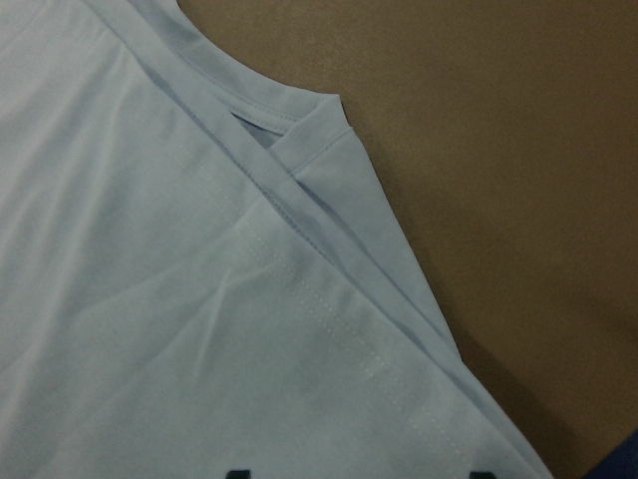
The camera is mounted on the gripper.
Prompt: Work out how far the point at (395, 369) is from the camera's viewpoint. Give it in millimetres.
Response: 173

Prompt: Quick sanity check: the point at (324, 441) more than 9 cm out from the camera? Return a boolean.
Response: true

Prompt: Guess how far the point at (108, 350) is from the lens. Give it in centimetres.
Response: 21.1

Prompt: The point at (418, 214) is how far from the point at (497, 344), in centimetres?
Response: 5.7

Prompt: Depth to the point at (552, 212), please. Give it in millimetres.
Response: 171

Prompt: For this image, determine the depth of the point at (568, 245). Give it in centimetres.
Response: 16.7

